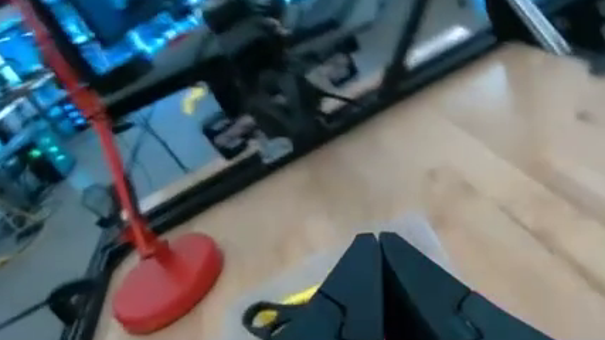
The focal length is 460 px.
Prompt: What's the z-distance of the spot at pixel [320, 148] from the camera?
Response: 74.5cm

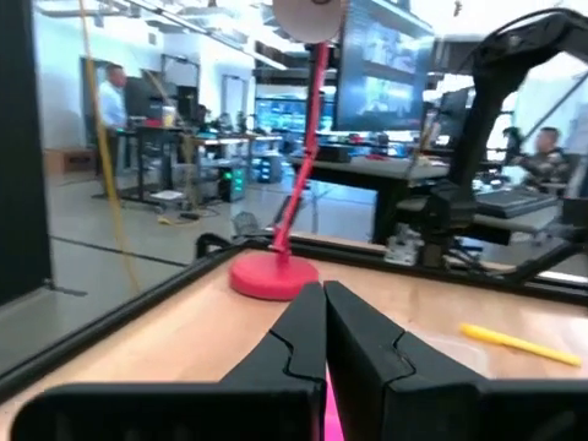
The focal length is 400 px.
Prompt: What's the z-distance of the spot at pixel [109, 69] from the camera?
Response: 485.1cm

